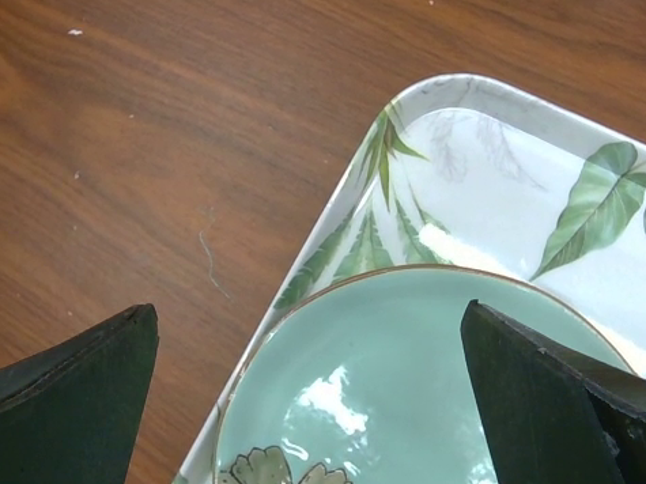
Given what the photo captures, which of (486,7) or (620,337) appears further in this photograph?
(486,7)

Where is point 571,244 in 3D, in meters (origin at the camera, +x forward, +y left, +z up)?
(0.253, -0.117, -0.001)

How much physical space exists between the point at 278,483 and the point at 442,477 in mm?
77

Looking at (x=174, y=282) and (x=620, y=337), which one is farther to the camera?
(x=174, y=282)

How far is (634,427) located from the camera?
0.070m

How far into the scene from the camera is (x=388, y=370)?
0.250m

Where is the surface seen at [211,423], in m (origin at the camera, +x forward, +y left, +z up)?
(0.255, 0.054, -0.088)

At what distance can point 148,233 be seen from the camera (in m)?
0.293

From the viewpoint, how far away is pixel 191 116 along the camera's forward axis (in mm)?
298

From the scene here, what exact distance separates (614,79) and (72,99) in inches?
11.58

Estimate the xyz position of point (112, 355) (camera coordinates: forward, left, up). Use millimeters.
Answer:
(116, 46, -25)

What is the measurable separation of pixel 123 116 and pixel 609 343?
274 millimetres

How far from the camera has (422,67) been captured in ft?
0.921

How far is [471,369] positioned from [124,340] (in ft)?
0.291

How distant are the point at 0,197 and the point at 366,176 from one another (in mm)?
217

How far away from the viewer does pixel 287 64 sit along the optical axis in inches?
11.52

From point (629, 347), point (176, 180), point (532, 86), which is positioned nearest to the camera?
point (629, 347)

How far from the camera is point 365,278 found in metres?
0.243

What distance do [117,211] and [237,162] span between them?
7.4 centimetres

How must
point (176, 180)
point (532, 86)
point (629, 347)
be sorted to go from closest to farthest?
point (629, 347), point (532, 86), point (176, 180)

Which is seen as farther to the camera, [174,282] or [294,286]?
[174,282]

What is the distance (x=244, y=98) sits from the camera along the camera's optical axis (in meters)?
0.294

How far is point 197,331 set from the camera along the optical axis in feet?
0.926
